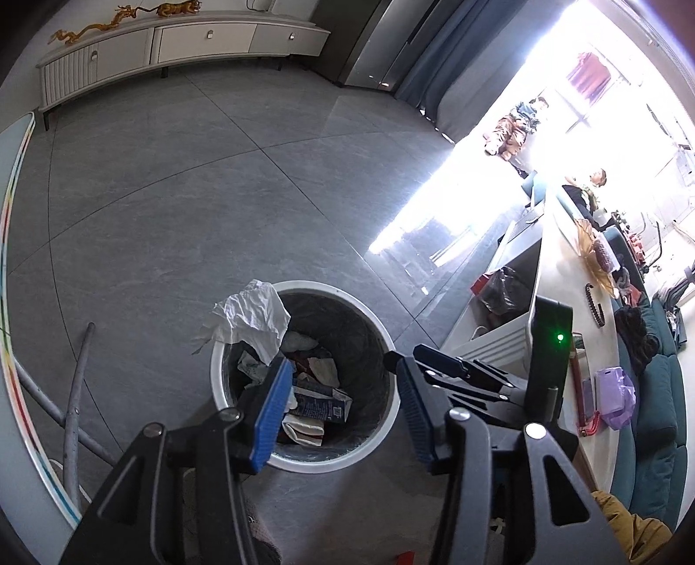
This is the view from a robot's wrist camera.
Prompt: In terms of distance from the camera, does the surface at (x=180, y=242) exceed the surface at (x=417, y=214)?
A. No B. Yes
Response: A

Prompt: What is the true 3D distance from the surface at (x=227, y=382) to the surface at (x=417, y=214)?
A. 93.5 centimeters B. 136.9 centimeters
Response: A

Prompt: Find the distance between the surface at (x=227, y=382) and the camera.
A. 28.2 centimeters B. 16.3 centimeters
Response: A

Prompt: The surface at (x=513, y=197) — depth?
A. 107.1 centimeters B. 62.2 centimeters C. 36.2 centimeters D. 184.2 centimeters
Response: D

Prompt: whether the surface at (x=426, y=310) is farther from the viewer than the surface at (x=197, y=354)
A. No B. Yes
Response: B

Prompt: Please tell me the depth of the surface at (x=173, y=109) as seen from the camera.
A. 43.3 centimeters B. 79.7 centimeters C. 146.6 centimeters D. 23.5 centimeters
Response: B

